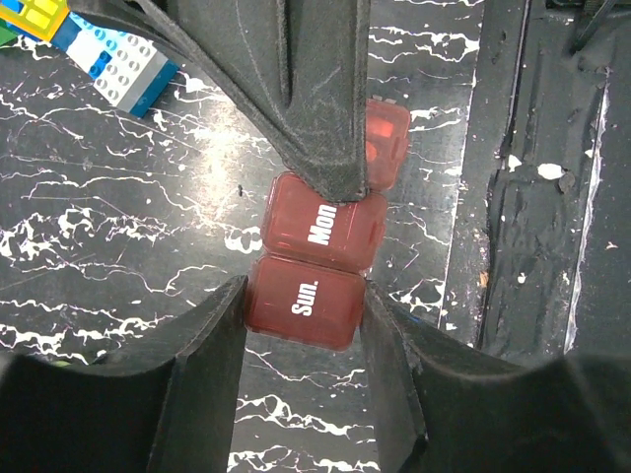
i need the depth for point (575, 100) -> around 30.7 cm
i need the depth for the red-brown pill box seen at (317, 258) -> around 13.1 cm
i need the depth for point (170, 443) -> around 6.7 cm
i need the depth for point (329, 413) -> around 35.0 cm
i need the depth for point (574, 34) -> around 30.7 cm
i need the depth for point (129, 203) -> around 38.8 cm
